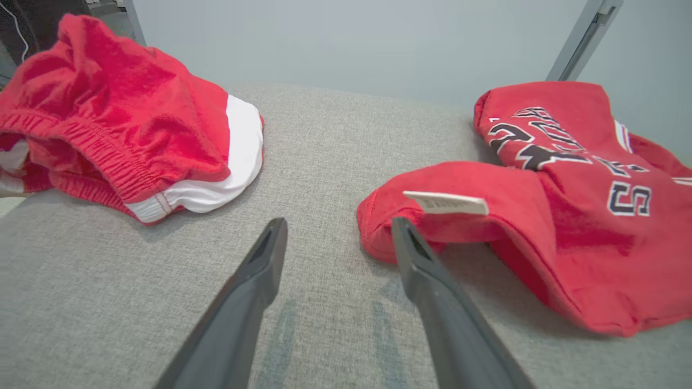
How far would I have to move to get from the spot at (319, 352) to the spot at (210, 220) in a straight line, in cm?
Close to 10.6 cm.
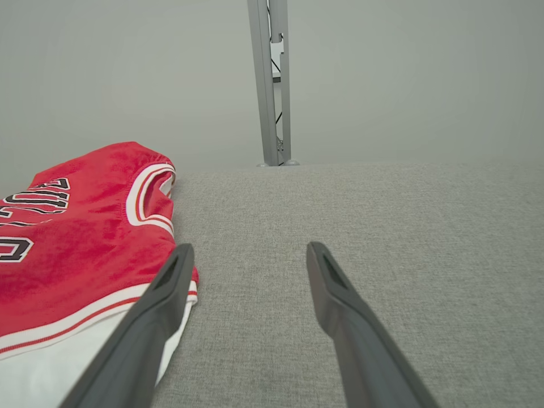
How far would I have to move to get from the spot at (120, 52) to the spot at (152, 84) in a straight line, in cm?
Close to 8.4 cm.
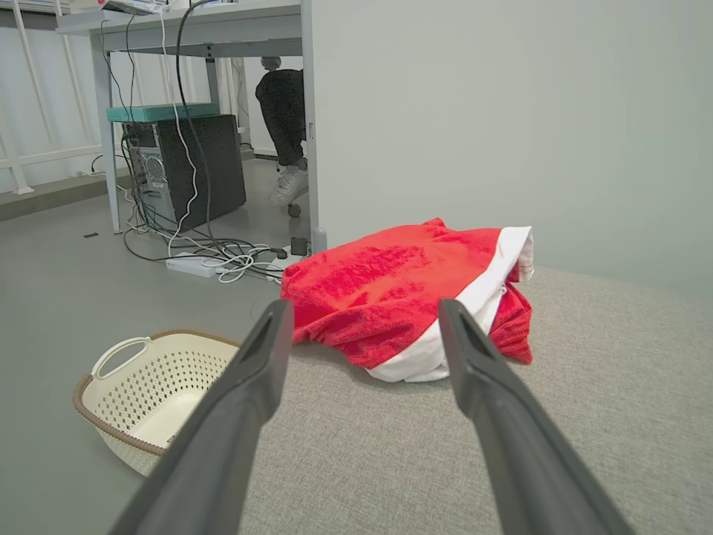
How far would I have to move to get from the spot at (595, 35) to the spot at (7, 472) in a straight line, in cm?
Close to 115.3 cm.
